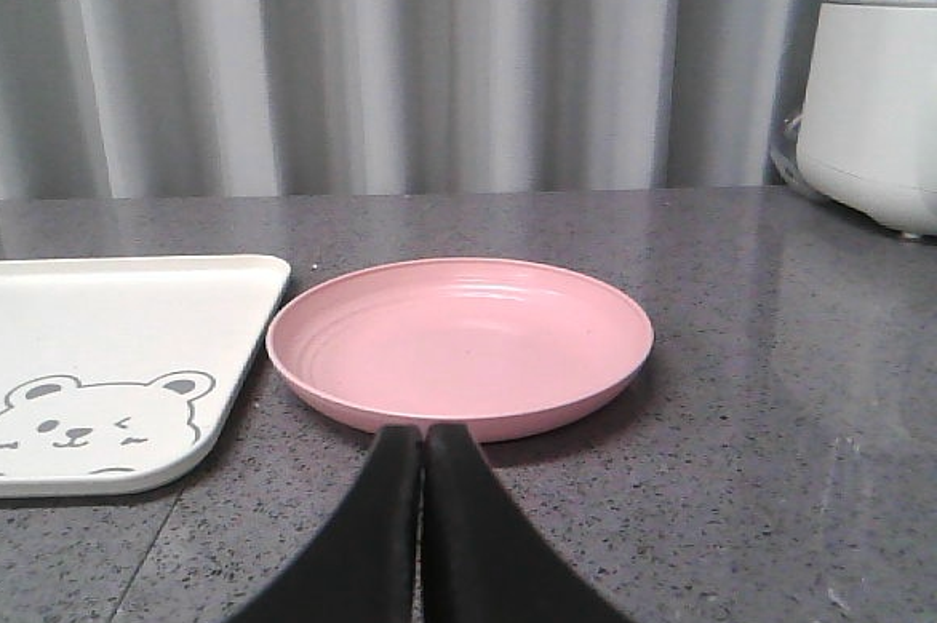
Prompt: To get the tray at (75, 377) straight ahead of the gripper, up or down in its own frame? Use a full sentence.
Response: In the end effector's frame, the vertical direction toward the tray at (75, 377) is down.

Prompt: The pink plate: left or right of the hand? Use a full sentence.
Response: The pink plate lies to the gripper's right.

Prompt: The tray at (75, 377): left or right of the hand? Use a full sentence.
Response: The tray at (75, 377) lies to the gripper's left.

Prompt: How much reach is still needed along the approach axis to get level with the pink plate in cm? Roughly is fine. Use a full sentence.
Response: The forward distance from the fingertips along the gripper's pointing direction to the pink plate is 28 centimetres.

